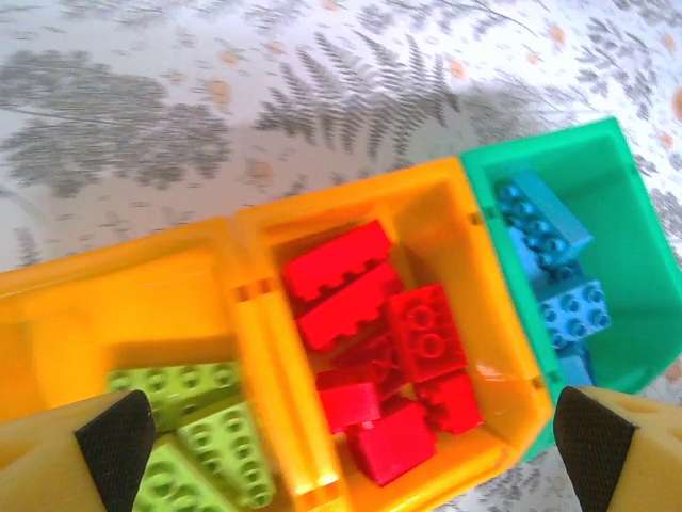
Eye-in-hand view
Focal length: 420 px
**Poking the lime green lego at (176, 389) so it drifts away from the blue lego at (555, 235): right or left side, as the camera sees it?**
right

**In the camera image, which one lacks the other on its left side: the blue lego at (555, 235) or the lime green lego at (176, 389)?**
the lime green lego

